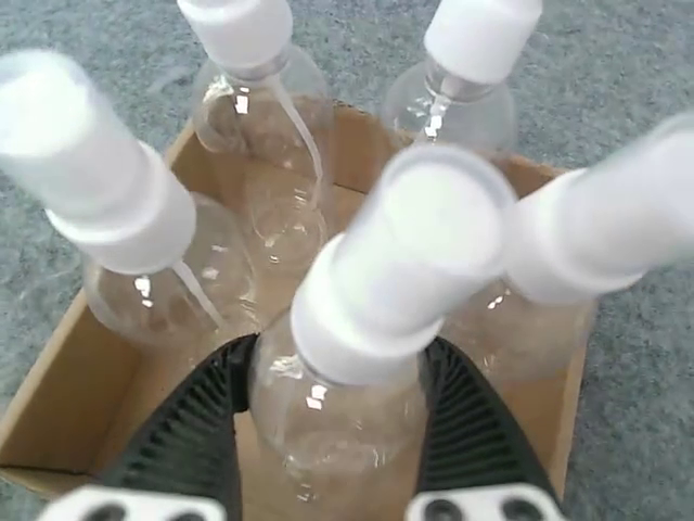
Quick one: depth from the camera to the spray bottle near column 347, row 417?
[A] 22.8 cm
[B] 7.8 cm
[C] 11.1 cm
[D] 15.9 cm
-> [C] 11.1 cm
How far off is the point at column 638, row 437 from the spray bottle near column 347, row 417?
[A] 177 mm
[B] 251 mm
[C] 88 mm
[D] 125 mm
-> [A] 177 mm
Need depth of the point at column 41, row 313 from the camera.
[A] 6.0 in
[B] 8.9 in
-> [B] 8.9 in
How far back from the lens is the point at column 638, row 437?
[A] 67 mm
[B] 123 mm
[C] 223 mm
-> [C] 223 mm
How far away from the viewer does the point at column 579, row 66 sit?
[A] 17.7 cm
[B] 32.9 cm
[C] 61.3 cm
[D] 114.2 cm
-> [B] 32.9 cm
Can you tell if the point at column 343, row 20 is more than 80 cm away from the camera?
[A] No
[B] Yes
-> [A] No
